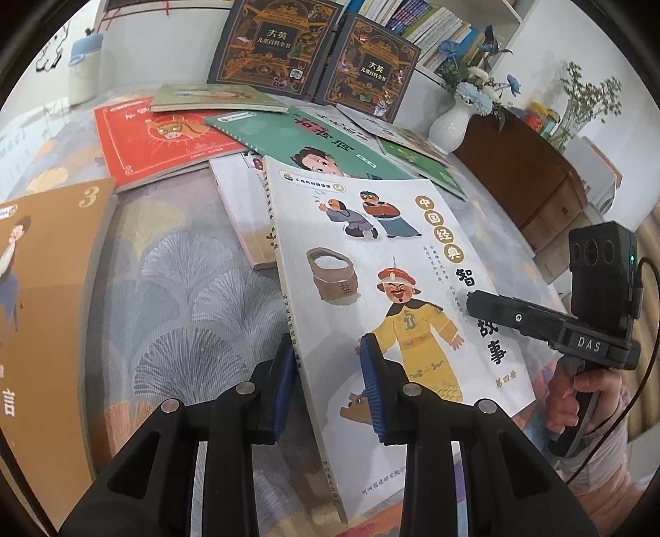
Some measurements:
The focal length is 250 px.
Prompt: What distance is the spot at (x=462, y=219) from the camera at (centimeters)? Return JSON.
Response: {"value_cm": 30.4}

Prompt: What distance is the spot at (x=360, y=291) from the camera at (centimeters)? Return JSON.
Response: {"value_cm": 15.4}

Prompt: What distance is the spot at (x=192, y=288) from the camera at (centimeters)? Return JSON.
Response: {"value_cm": 12.1}

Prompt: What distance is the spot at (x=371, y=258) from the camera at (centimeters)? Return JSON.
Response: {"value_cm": 17.4}

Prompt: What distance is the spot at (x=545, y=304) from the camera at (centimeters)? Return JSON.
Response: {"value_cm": 30.1}

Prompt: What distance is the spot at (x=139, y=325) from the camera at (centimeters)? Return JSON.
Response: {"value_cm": 9.7}

